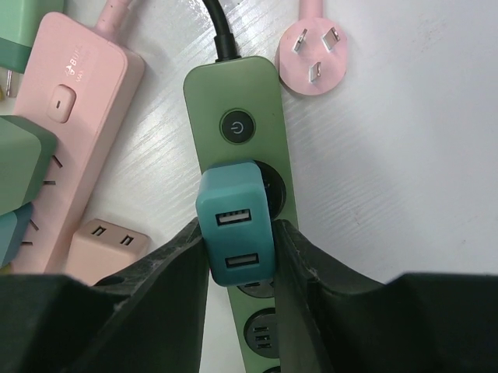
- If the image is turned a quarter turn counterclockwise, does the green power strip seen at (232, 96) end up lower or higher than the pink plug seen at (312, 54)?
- lower
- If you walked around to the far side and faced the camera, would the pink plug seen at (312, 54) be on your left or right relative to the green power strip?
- left
